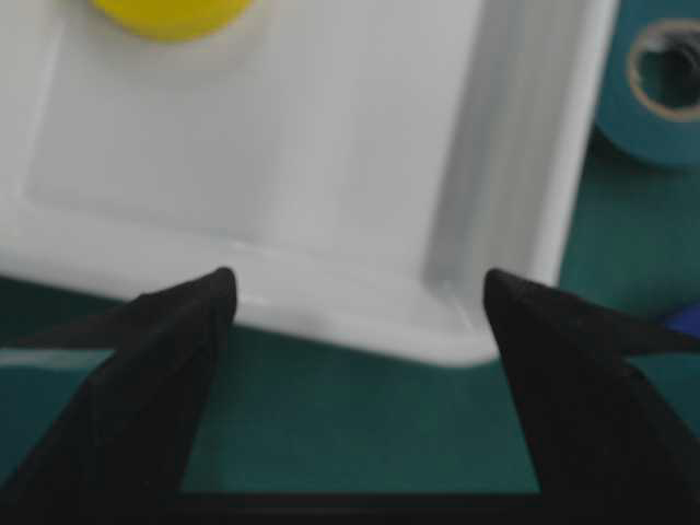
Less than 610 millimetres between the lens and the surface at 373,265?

Yes

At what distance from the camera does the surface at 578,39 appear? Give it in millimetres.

221 millimetres

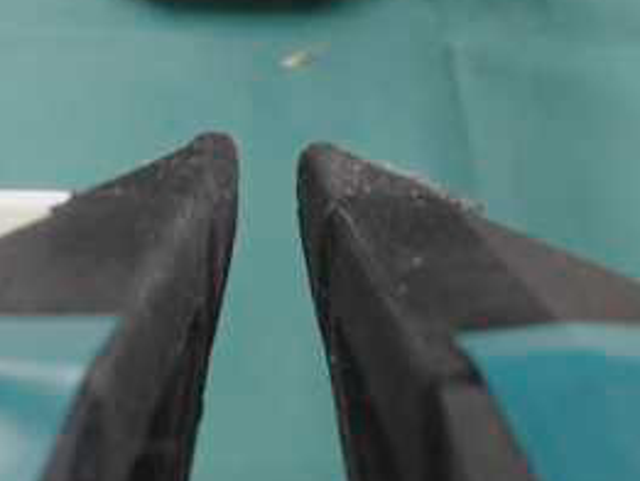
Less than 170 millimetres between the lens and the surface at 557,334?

Yes

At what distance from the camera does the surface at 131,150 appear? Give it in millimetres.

657 millimetres

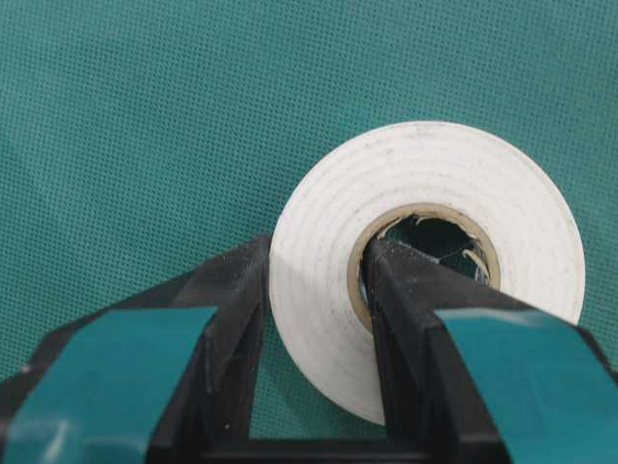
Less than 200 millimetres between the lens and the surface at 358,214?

Yes

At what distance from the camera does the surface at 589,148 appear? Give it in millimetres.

161 millimetres

